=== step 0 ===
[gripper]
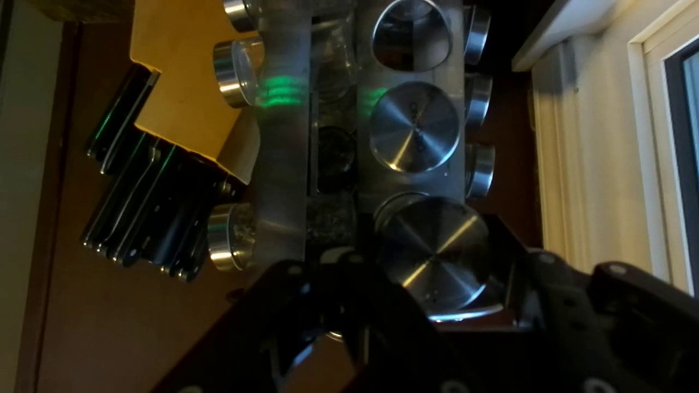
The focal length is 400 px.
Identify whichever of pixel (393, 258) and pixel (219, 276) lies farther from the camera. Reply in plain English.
Comparing how far pixel (393, 258) and pixel (219, 276) are from the camera, the farther is pixel (219, 276).

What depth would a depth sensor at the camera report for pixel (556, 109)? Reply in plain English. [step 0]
The scene depth at pixel (556, 109) is 42.5 centimeters.

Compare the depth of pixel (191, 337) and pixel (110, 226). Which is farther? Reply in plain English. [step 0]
Of the pair pixel (191, 337) and pixel (110, 226), the one farther out is pixel (191, 337).

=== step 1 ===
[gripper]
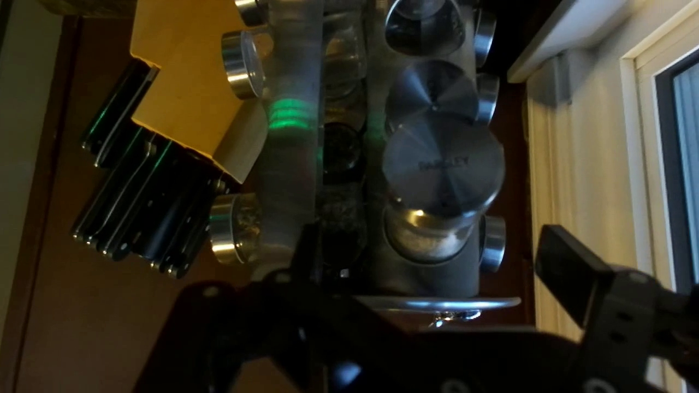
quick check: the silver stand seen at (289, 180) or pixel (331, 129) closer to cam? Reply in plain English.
The nearer to the camera, of the silver stand seen at (289, 180) and pixel (331, 129), is the silver stand seen at (289, 180).

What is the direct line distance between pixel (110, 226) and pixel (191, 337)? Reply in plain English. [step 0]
The segment joining pixel (110, 226) and pixel (191, 337) has a length of 16.4 centimeters.

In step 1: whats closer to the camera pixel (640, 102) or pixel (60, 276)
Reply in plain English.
Of the two, pixel (640, 102) and pixel (60, 276), the one nearest the camera is pixel (640, 102).

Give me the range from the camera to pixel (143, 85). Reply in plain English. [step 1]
Looking through the camera, pixel (143, 85) is about 39.7 centimeters away.

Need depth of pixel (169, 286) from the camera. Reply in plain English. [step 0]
The camera is separated from pixel (169, 286) by 46.8 centimeters.

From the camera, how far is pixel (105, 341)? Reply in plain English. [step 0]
Looking through the camera, pixel (105, 341) is about 46.1 centimeters away.

